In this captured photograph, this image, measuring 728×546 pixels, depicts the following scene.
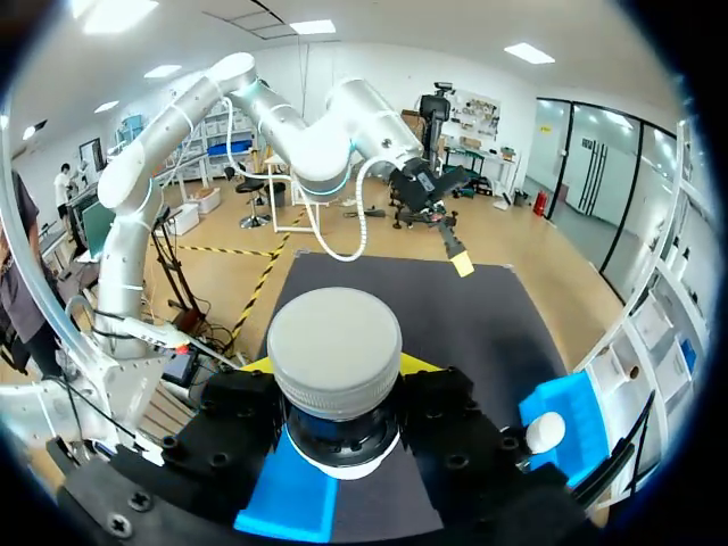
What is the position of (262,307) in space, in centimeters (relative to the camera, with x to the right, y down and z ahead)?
(-57.0, 26.5, 146.2)

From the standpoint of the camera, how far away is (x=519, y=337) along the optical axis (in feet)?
1.459

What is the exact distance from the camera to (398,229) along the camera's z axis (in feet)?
8.099

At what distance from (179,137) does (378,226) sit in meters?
2.229

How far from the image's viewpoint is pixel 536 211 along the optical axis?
126.91 inches

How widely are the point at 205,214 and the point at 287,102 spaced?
2.734m

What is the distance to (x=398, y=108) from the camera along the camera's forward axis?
3.333 metres

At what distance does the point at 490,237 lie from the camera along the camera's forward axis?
239.3 centimetres

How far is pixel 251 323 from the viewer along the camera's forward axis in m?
1.349

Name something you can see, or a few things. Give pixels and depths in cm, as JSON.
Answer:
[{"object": "cap", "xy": [332, 352], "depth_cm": 6.9}]

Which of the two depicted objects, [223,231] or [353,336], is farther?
[223,231]

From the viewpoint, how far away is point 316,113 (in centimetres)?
348.1

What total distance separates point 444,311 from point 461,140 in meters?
4.108

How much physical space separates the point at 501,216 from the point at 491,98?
230.6cm

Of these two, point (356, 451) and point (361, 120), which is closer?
point (356, 451)

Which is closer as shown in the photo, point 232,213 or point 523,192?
point 232,213

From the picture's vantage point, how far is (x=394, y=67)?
2.905 metres

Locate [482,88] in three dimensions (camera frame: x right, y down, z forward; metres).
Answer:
(2.304, -3.124, 2.858)
